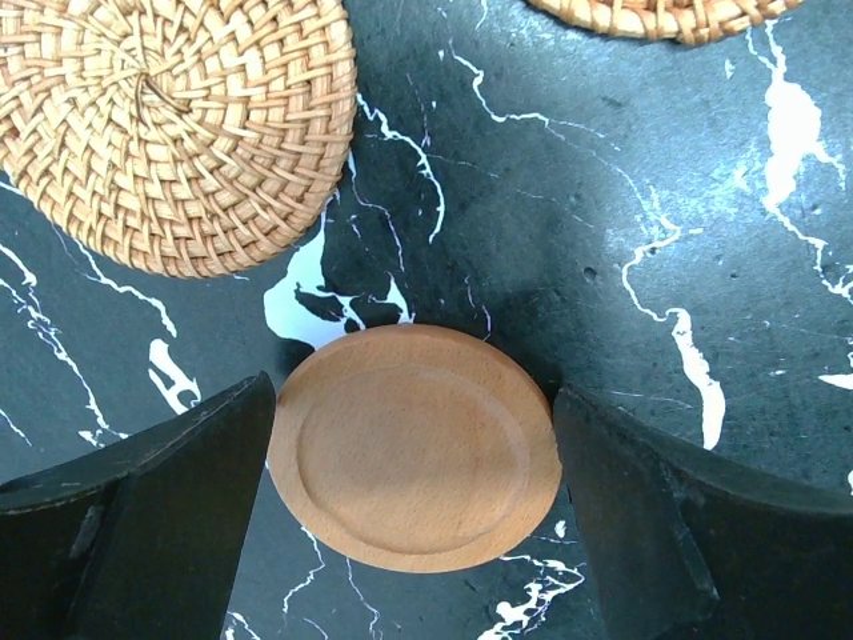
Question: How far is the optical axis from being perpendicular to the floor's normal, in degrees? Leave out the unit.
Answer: 66

